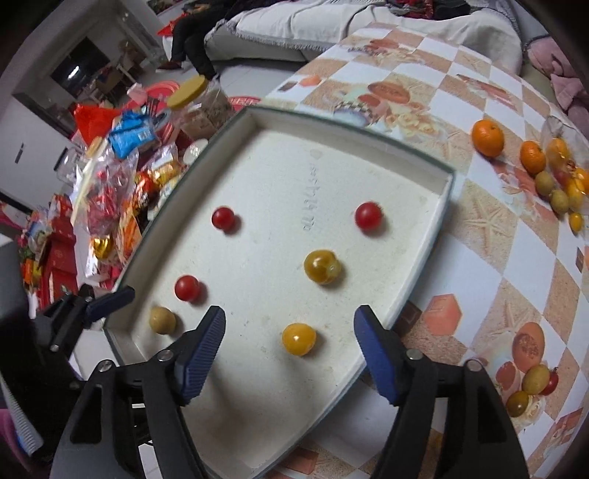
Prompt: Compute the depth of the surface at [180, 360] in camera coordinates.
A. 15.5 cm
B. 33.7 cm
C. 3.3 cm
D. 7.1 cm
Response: D.

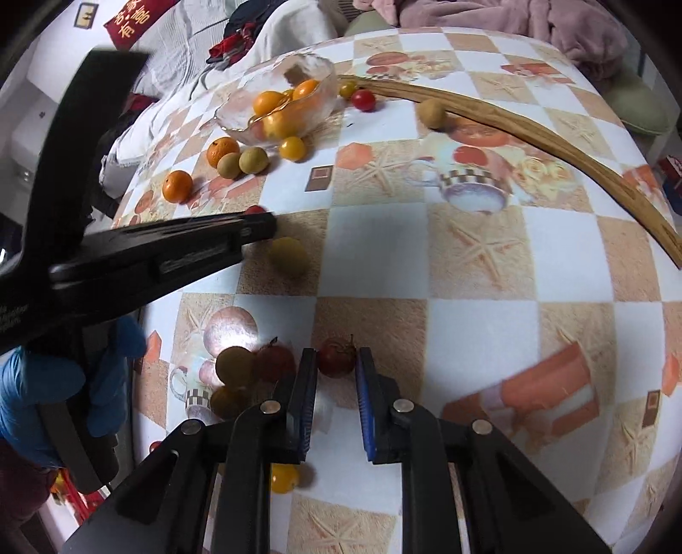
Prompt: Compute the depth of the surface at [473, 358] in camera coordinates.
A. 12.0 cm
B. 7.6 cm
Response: A.

